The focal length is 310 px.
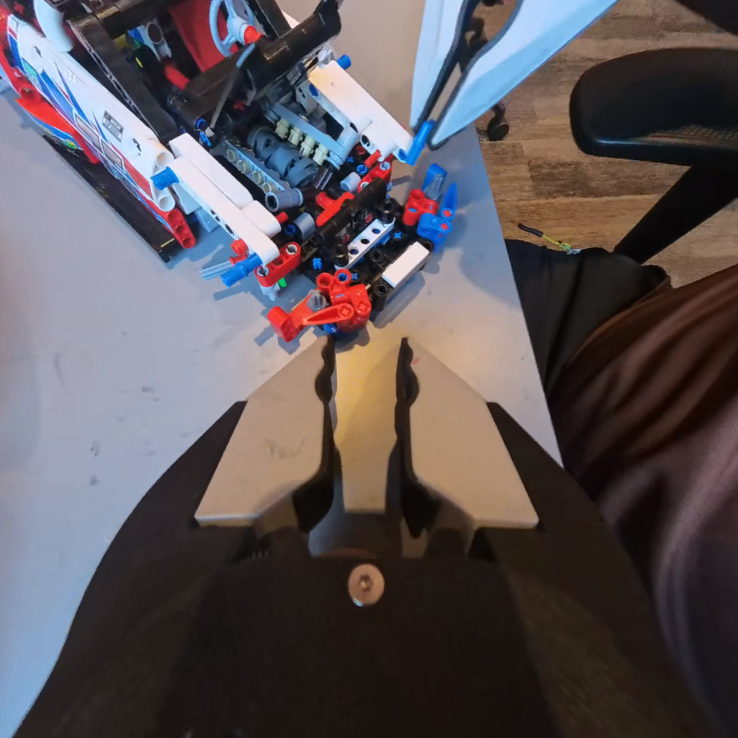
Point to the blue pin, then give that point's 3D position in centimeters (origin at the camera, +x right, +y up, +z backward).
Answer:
[421, 140], at (2.2, 9.5, -12.8)

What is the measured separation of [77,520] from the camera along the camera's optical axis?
0.129 m

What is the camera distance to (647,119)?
207 mm

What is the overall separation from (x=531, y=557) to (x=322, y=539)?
10.0cm

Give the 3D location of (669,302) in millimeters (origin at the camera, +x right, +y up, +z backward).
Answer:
(209, 46, -215)

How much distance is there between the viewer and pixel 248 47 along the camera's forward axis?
0.114m

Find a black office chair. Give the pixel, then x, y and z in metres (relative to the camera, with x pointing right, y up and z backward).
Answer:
(658, 111), at (0.194, 0.173, -0.208)

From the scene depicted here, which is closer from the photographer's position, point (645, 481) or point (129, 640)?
point (129, 640)

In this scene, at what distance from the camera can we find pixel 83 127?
0.442 feet

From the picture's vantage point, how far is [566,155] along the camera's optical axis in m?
1.097

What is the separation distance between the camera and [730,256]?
1.036m

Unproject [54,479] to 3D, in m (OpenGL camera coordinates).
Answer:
(-0.134, -0.047, -0.132)

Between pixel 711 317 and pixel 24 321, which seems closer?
pixel 24 321

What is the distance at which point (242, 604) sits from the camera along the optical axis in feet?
0.156

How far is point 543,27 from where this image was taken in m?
0.098

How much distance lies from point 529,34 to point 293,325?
13.0 centimetres

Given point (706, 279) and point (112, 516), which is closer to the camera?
point (112, 516)

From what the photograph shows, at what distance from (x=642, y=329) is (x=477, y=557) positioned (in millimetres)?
224

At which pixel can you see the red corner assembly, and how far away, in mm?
[331, 308], 133 mm

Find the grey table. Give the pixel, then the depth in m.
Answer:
[100,379], 0.143 m

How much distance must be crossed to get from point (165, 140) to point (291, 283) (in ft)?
0.239

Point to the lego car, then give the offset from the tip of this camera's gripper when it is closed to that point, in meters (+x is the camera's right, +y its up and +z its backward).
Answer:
[206, 132], offset (-0.063, 0.077, 0.032)
